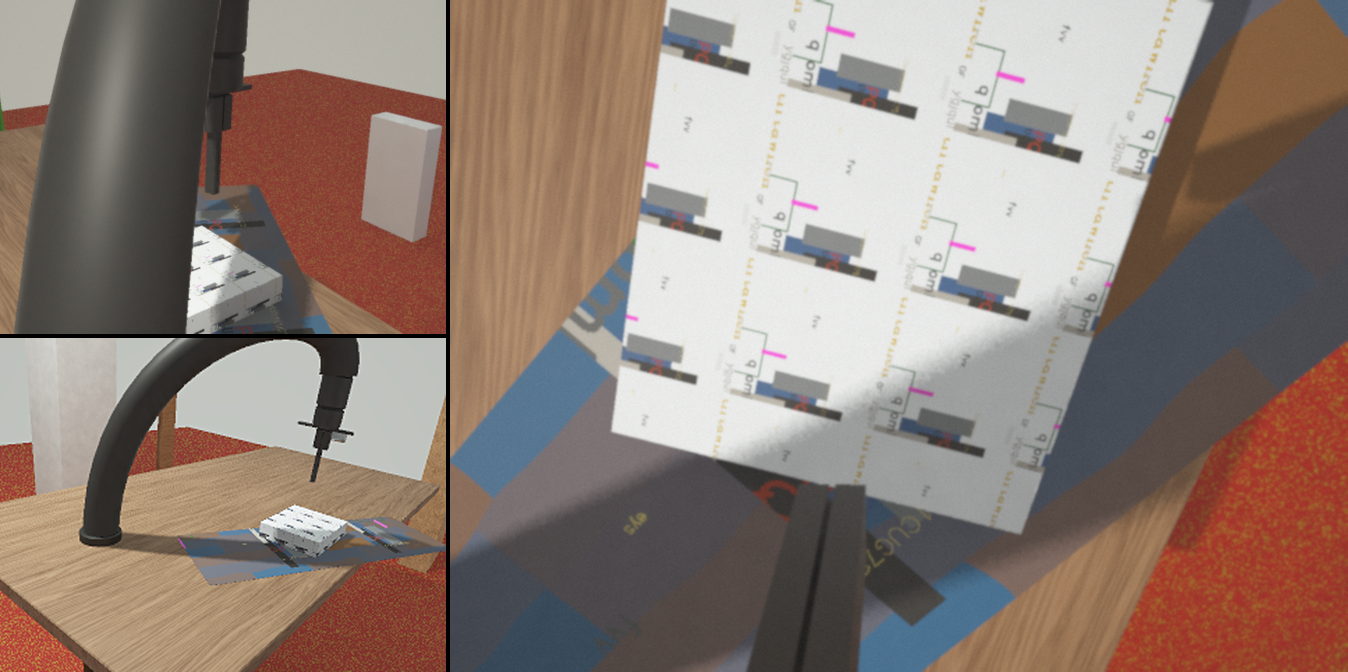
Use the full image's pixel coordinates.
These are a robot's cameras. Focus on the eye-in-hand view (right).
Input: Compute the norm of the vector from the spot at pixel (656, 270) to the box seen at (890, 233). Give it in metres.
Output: around 0.078 m
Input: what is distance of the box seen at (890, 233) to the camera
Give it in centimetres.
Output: around 20.1 cm
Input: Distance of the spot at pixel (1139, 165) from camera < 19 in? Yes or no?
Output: yes
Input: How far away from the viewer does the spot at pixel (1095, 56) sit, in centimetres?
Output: around 18.4 cm
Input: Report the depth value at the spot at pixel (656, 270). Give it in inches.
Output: around 8.2 in
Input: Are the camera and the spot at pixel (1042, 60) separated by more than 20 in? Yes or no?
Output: no
